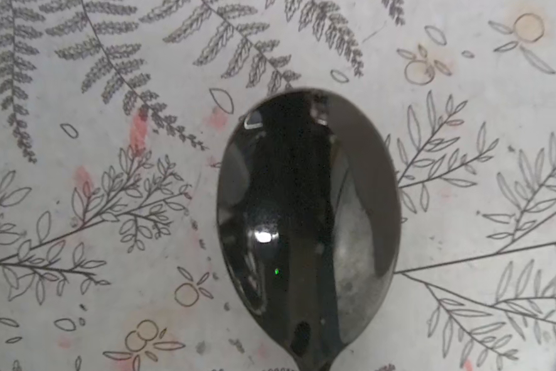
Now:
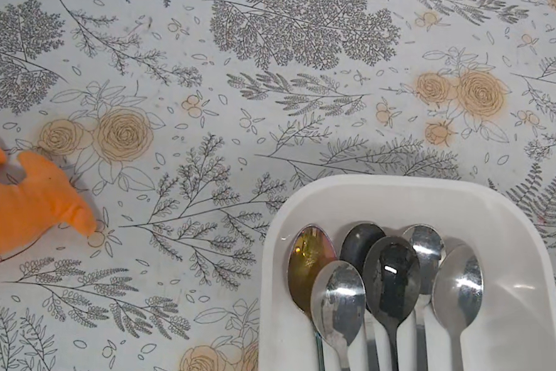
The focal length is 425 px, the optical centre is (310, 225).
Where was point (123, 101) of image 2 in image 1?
out of view
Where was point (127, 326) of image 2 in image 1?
out of view
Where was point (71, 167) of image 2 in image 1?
out of view
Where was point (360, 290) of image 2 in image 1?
out of view
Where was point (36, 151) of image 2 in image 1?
out of view
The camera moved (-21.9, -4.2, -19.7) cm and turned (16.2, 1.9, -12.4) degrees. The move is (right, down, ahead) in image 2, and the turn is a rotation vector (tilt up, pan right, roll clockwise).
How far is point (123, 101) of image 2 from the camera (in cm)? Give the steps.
In image 1: out of view, so can't triangulate
Depth ≈ 30.7 cm
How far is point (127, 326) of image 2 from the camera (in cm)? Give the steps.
In image 1: out of view, so can't triangulate
Depth ≈ 26.3 cm
